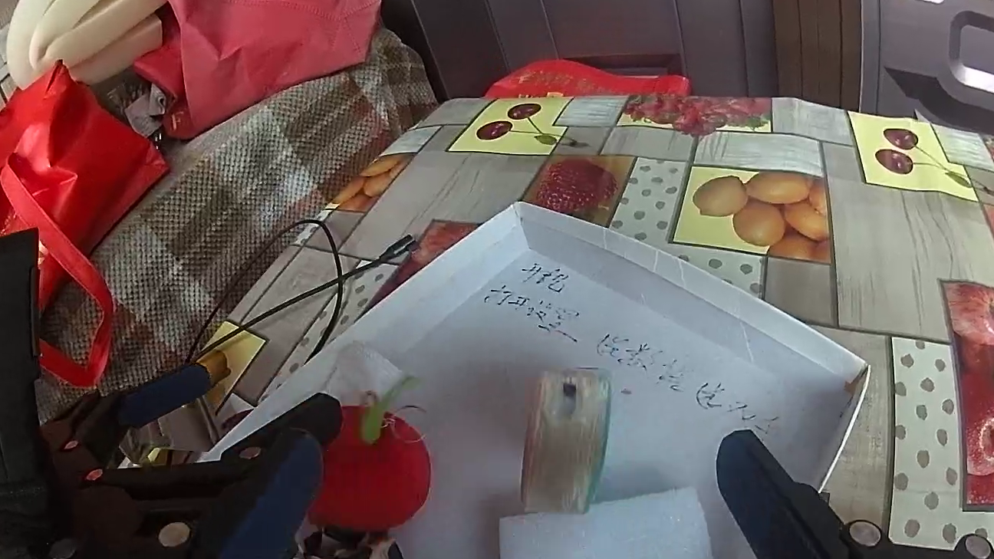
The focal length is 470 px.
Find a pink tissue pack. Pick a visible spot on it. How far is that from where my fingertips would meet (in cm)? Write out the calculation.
Where the fingertips would meet: at (523, 425), depth ≈ 12.9 cm
Pink tissue pack: at (564, 440), depth ≈ 17.4 cm
Forward = object depth − fingertip depth = 17.4 − 12.9 = 4.5 cm
Right of the fingertips ≈ 1.6 cm
Down from the fingertips ≈ 1.9 cm
Distance = √(forward² + right² + down²) = √(4.5² + 1.6² + 1.9²) = 5.1 cm
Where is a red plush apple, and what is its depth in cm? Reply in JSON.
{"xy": [376, 478], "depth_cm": 19.0}
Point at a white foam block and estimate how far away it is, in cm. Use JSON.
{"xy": [606, 555], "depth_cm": 17.2}
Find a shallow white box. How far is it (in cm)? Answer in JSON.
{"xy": [668, 339], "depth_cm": 26.1}
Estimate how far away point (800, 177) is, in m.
0.33
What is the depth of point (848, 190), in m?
0.31
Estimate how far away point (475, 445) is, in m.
0.25
